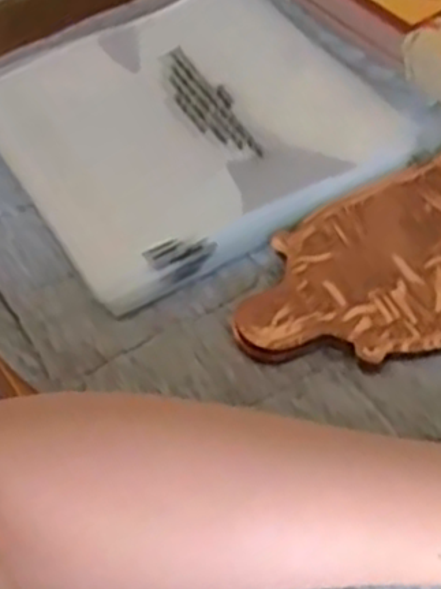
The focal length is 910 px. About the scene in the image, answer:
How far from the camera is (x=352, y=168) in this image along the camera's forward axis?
53.9 centimetres

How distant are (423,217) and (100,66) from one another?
9.20 inches

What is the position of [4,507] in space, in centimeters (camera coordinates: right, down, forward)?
(-8.9, 8.8, 37.5)

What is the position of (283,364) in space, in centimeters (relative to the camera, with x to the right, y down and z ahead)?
(3.3, 3.7, 47.4)

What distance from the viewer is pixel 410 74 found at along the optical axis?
2.009ft

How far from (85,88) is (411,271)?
245mm

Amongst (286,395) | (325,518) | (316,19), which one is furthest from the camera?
(316,19)

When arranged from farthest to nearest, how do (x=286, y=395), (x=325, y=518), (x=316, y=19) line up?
(x=316, y=19), (x=286, y=395), (x=325, y=518)

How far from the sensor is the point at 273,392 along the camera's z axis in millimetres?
466

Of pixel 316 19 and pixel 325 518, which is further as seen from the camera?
pixel 316 19

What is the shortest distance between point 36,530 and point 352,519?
131 millimetres

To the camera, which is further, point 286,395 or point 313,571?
point 286,395

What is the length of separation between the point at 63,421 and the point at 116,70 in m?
0.285

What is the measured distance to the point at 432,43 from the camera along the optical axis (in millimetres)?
595

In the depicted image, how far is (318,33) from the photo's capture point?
65.0 cm

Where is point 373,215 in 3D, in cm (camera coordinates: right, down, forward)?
(8.7, -4.5, 51.8)

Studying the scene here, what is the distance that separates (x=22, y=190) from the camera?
0.563 m

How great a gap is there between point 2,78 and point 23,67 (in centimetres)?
1.6

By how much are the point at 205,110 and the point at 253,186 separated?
68 millimetres

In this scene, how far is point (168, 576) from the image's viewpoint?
384 millimetres

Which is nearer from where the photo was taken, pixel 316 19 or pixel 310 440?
pixel 310 440

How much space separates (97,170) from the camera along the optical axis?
1.880ft

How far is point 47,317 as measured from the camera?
50.4cm
